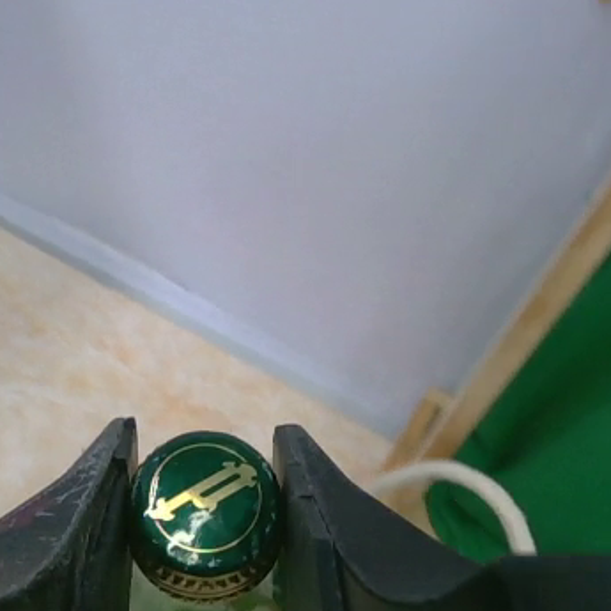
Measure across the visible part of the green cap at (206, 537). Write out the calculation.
True span ≈ 2.8 cm
Endpoints: (206, 433), (206, 599)
Span in pixels = 599 − 433 = 166 px
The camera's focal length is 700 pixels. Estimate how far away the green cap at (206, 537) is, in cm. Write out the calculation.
Depth = focal length × true span ÷ span in pixels = 700 × 2.8 ÷ 166 = 11.8 cm
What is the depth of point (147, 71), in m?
0.577
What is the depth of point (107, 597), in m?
0.088
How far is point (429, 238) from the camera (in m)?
0.545
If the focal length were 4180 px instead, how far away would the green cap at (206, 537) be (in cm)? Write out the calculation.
Depth = focal length × true span ÷ span in pixels = 4180 × 2.8 ÷ 166 = 70.5 cm
